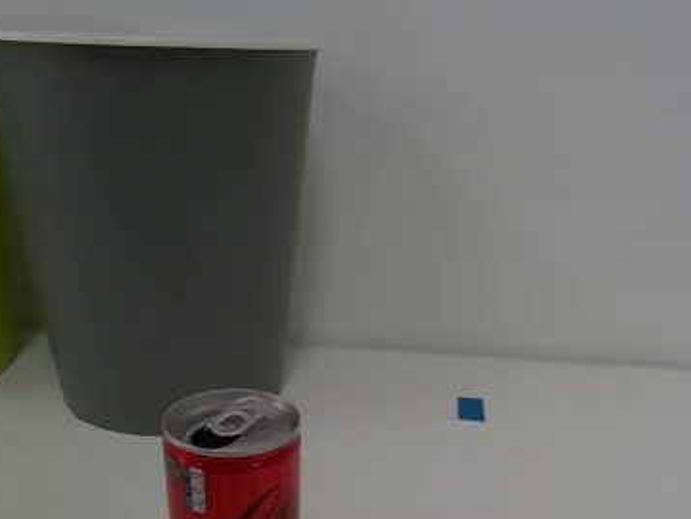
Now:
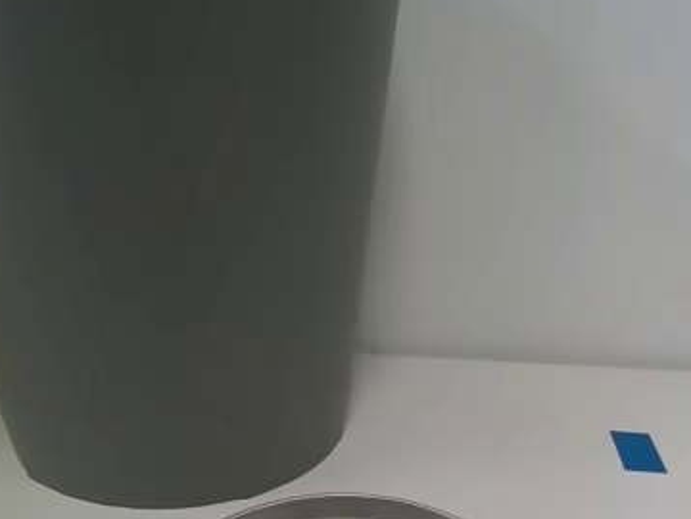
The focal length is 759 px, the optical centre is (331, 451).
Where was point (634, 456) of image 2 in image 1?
[467, 411]
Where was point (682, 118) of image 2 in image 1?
[511, 187]
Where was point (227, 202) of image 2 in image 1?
[200, 253]
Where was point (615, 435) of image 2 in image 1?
[460, 399]
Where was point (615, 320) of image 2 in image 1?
[476, 322]
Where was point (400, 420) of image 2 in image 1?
[318, 387]
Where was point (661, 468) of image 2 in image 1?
[482, 418]
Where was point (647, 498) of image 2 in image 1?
[465, 435]
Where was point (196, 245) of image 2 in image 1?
[183, 276]
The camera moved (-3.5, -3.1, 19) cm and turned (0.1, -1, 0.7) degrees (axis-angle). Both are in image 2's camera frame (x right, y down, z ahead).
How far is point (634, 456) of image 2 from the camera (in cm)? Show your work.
Same point in image 1: (467, 411)
Lens distortion: small
Without the rotation = (467, 411) rotated by (-0.1, 1, -0.7) degrees = (480, 410)
Parallax in x = 480 − 634 = -154 px
Pixels from centre = 480 − 331 = 149 px
Depth = (focal length × move right − pixels from centre × move ahead) / parallax = (759 × (-3.5) − 149 × 19) / (-154) = (-2656.5 − 2831) / (-154) = -5487.5 / (-154) = 35.6 cm
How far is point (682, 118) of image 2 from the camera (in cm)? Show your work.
Same point in image 1: (511, 187)
Lens distortion: small
Without the rotation = (511, 187) rotated by (-0.1, 1, -0.7) degrees = (522, 185)
Parallax in x = 522 − 682 = -160 px
Pixels from centre = 522 − 331 = 191 px
Depth = (focal length × move right − pixels from centre × move ahead) / parallax = (759 × (-3.5) − 191 × 19) / (-160) = (-2656.5 − 3629) / (-160) = -6285.5 / (-160) = 39.3 cm
